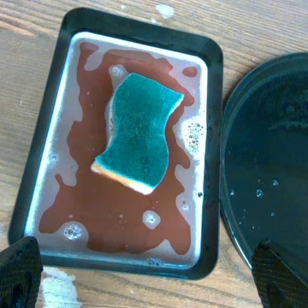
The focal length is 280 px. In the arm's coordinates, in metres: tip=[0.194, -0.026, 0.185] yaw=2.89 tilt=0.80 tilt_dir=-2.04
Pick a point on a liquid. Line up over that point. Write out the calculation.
Liquid: at (129, 223)
Where the gripper would land: (104, 248)
Offset right in the picture ≈ 0.023 m
Offset up in the picture ≈ 0.023 m
Picture right, in the arm's axes = (cos(yaw), sin(yaw)) = (cos(2.89), sin(2.89)) = (-0.969, 0.249)
Picture up, in the arm's axes = (-sin(yaw), cos(yaw)) = (-0.249, -0.969)
Move = offset right × picture right + offset up × picture up = 0.023 × (-0.969, 0.249) + 0.023 × (-0.249, -0.969) = (-0.028, -0.017) m
New position = tip + move = (0.194, -0.026) + (-0.028, -0.017) = (0.166, -0.043) m
Length of the move = √((-0.028)² + (-0.017)²) = 0.033 m
Lined up before moving (within 0.02 m)? 0.033 ≥ 0.02, so no
